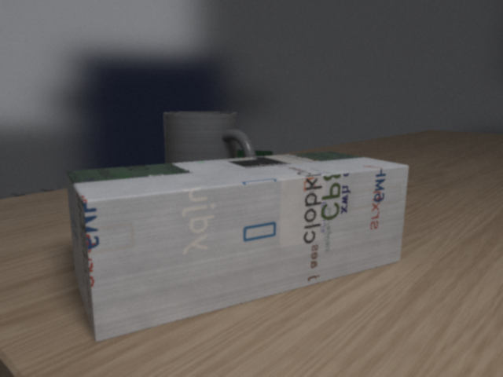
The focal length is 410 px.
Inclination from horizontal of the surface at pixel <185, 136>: 90 degrees
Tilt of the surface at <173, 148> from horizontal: 90 degrees
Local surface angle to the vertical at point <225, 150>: 0 degrees
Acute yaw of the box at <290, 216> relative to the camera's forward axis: 61 degrees
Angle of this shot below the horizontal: 13 degrees
